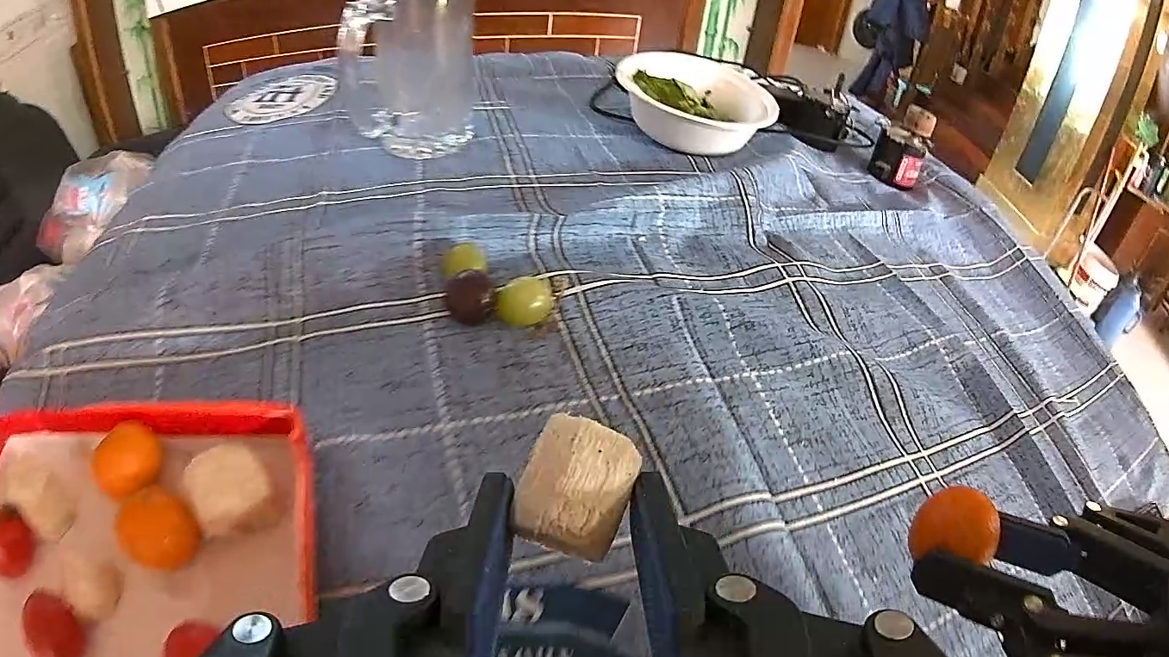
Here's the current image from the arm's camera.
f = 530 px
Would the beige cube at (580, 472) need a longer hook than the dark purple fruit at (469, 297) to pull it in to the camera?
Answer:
no
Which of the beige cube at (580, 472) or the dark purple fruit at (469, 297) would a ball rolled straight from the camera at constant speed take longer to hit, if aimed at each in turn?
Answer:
the dark purple fruit
